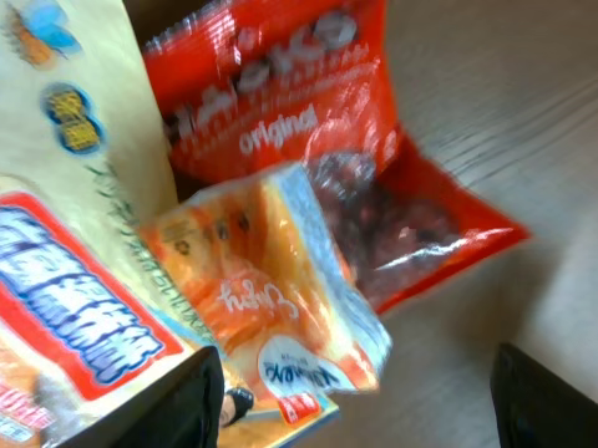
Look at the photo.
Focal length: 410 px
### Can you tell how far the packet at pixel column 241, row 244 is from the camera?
11.3 centimetres

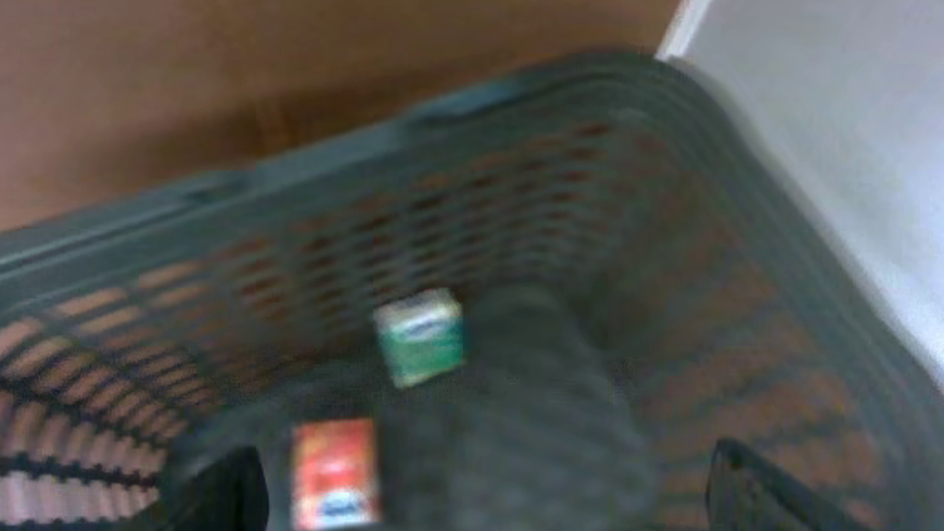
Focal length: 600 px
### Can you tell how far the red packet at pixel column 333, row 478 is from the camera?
42.5 centimetres

